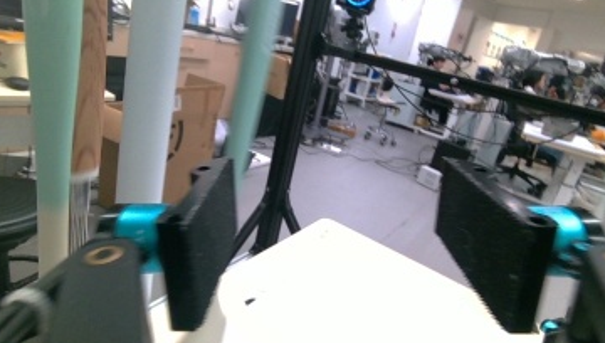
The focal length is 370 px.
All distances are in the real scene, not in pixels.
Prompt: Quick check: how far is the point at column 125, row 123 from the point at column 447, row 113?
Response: about 577 cm

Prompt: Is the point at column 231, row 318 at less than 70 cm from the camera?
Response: yes

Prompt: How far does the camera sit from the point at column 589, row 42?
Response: about 516 cm

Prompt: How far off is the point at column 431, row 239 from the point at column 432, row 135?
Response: about 314 cm

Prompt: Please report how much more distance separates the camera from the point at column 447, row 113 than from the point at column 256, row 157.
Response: about 258 cm

